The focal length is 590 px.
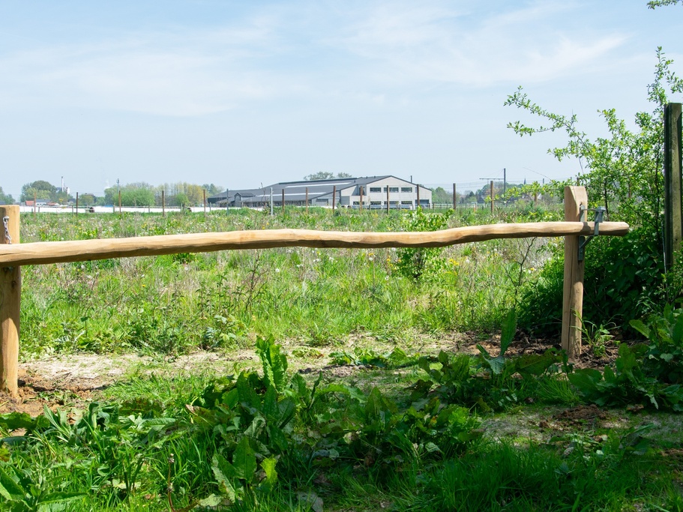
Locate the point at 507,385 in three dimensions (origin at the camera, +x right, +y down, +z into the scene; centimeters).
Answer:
(105, 82, 377)

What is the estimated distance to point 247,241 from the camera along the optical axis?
3.90 m

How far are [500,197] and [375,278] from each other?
1733 mm

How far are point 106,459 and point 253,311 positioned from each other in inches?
135

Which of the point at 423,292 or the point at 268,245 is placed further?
the point at 423,292

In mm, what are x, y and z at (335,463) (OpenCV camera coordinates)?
(-28, 952, 2701)

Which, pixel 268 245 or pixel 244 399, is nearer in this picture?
pixel 244 399

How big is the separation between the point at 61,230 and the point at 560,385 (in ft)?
38.3

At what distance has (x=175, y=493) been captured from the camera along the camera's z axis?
8.11 ft

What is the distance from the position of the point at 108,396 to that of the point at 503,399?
2471mm

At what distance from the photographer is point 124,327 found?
5.30 metres

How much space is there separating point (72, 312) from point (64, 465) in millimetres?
3511

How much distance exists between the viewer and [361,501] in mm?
2432

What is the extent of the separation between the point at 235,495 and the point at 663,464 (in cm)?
192

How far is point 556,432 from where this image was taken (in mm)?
3146

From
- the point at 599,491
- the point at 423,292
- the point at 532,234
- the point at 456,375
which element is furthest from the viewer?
the point at 423,292

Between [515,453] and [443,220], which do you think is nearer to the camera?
[515,453]

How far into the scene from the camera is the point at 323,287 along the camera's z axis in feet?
22.1

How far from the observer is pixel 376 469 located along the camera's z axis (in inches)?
103

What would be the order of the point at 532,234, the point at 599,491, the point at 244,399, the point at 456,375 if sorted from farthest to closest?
the point at 532,234, the point at 456,375, the point at 244,399, the point at 599,491

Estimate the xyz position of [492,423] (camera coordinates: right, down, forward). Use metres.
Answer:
(0.84, 0.93, 3.30)

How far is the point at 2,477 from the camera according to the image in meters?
2.23

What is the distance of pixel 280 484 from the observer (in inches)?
97.5
